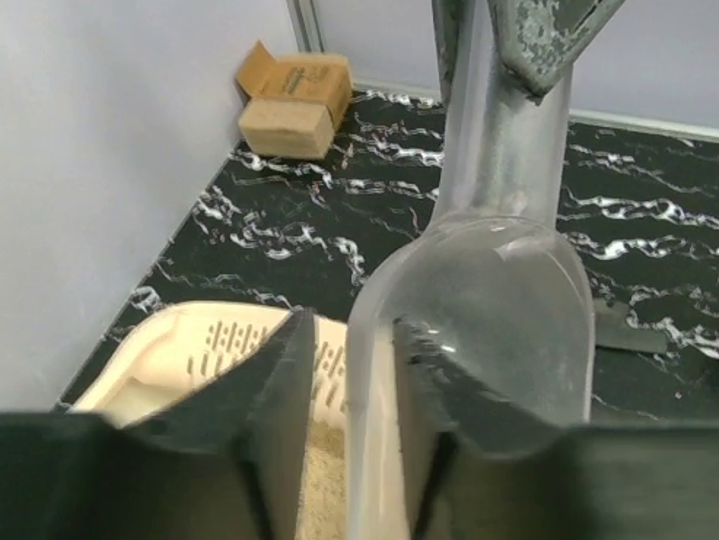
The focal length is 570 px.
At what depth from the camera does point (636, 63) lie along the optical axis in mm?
666

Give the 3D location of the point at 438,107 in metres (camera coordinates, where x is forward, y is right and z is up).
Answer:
(0.724, 0.101, 0.209)

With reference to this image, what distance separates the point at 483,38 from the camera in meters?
0.133

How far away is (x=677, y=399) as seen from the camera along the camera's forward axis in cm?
47.6

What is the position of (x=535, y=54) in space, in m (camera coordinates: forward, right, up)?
(0.114, 0.036, 0.044)

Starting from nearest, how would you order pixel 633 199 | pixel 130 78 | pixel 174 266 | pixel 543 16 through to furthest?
1. pixel 543 16
2. pixel 130 78
3. pixel 633 199
4. pixel 174 266

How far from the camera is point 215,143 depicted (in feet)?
2.283

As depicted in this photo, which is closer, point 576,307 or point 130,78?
point 576,307

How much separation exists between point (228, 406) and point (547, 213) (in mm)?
83

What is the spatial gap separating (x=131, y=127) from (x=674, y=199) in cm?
56.3

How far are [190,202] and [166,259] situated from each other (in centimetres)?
7.7

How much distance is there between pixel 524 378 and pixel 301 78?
25.87 inches

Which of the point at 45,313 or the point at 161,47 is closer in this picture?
the point at 45,313

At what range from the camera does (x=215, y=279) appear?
62.0 centimetres

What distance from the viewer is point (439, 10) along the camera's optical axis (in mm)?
142

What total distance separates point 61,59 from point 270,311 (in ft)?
0.913

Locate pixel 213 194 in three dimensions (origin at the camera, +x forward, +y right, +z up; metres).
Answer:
(0.694, -0.179, 0.092)

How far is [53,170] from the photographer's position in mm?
493

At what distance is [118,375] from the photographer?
17.32 inches

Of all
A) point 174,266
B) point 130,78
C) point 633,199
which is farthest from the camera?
point 174,266

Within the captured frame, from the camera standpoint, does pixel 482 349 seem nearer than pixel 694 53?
Yes

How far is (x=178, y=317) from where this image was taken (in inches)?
18.51

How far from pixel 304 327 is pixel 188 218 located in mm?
575
